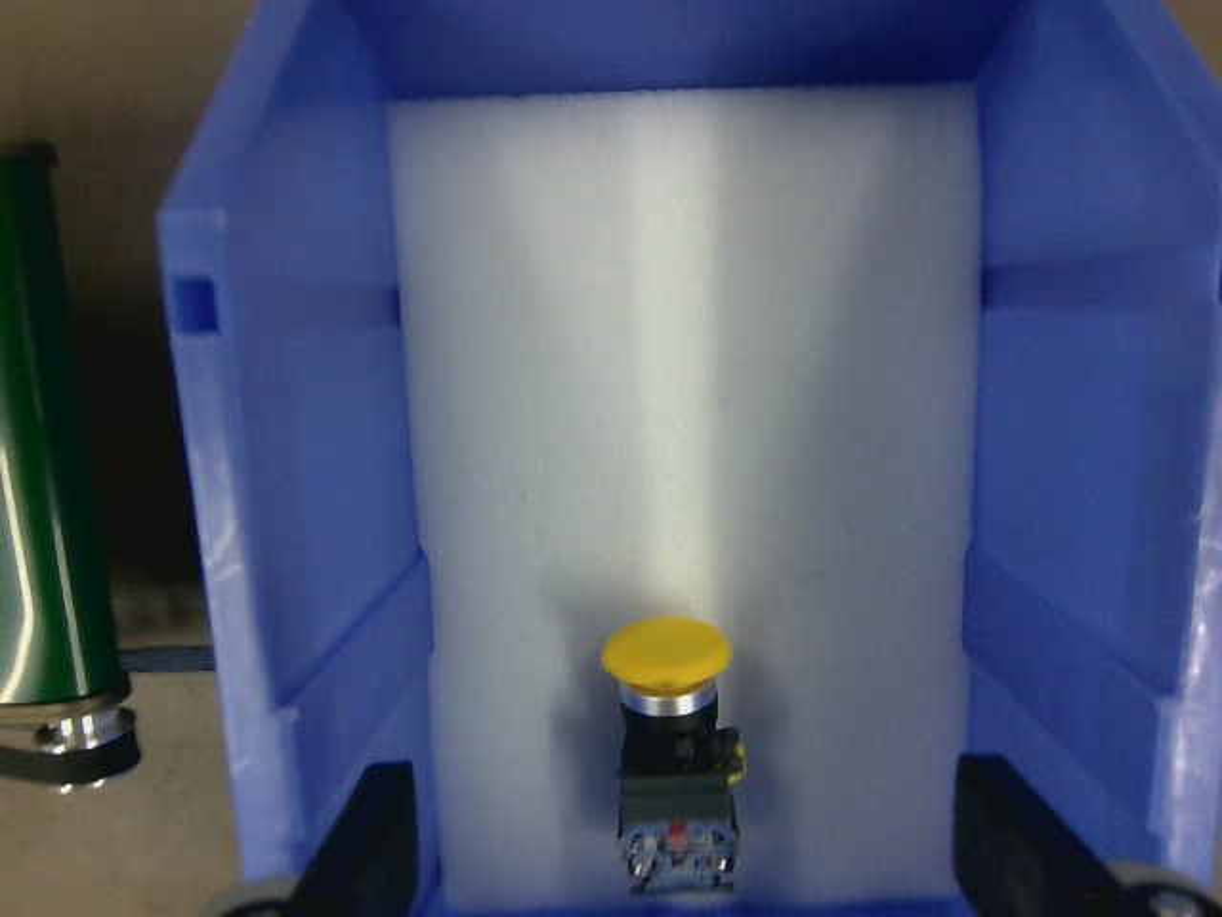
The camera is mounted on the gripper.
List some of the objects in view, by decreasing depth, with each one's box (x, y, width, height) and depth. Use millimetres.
1. green metal cylinder: [0, 145, 128, 573], 250 mm
2. blue plastic bin: [160, 0, 1062, 913], 205 mm

